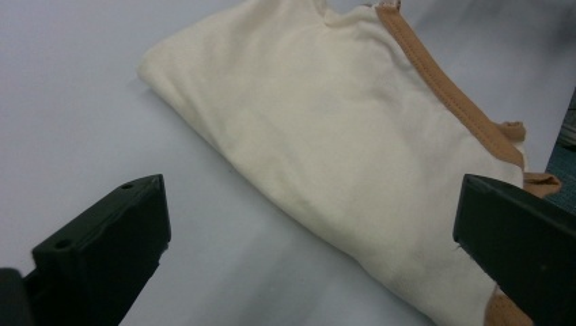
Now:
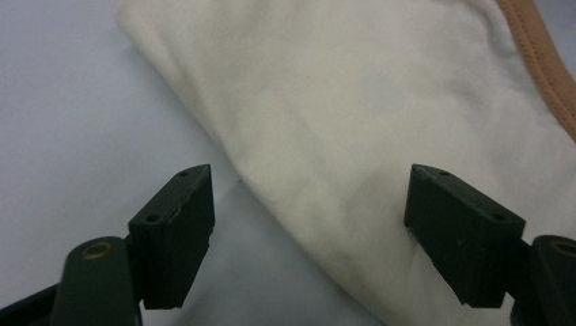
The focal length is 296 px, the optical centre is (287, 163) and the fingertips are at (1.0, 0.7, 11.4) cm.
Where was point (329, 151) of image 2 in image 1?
[291, 141]
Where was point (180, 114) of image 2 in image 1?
[184, 131]
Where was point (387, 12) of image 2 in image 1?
[325, 50]
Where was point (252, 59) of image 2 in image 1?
[232, 87]
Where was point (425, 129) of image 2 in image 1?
[358, 123]
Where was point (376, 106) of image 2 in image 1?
[322, 111]
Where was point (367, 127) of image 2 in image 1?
[317, 124]
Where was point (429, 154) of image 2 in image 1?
[360, 136]
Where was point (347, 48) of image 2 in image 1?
[298, 76]
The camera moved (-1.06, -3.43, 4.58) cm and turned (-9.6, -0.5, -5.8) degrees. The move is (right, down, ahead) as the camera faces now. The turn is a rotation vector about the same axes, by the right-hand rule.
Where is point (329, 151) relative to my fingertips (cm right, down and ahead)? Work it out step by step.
Match in image 1: (291, 141)
Lens distortion: small
Corrected for the turn = (291, 141) rotated by (9.6, 0.5, 5.8) degrees = (299, 91)
Shift in y = 91 - 151 = -60 px
Pixels from centre = 91 - 163 = -72 px
Depth = (focal length × move down - pixels from centre × move ahead) / shift = (296 × (-3.43) - (-72) × 4.58) / (-60) = (-1015.28 - (-329.76)) / (-60) = -685.52 / (-60) = 11.4 cm
Right of the camera = (x - centre x) × depth / focal length = (329 - 287) × 11.4 / 296 = 1.6 cm
Down from the camera = (y - centre y) × depth / focal length = (151 - 163) × 11.4 / 296 = -0.5 cm
From the fingertips = (right, down, depth) - fingertips = (1.6, -0.5, 11.4) - (1.0, 0.7, 11.4) = (0.6, -1.2, 0.0) cm
Between the fingers? maybe
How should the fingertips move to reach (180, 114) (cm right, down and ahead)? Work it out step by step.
Match in image 1: (184, 131)
Lens distortion: small
Corrected for the turn = (184, 131) rotated by (9.6, 0.5, 5.8) degrees = (190, 69)
Shift in y = 69 - 114 = -45 px
Pixels from centre = 69 - 163 = -94 px
Depth = (focal length × move down - pixels from centre × move ahead) / shift = (296 × (-3.43) - (-94) × 4.58) / (-45) = (-1015.28 - (-430.52)) / (-45) = -584.76 / (-45) = 13.0 cm
Right of the camera = (x - centre x) × depth / focal length = (180 - 287) × 13.0 / 296 = -4.7 cm
Down from the camera = (y - centre y) × depth / focal length = (114 - 163) × 13.0 / 296 = -2.2 cm
From the fingertips = (right, down, depth) - fingertips = (-4.7, -2.2, 13.0) - (1.0, 0.7, 11.4) = (-5.7, -2.9, 1.6) cm
Between the fingers? no
